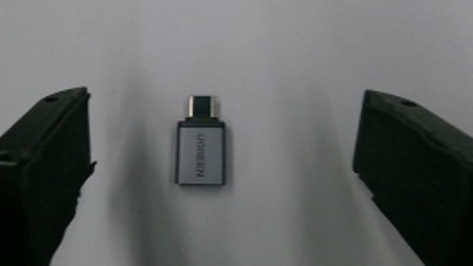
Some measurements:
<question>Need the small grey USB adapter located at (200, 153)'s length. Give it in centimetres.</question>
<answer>2.6 cm</answer>
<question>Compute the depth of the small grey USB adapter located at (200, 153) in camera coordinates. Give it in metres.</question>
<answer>0.111 m</answer>
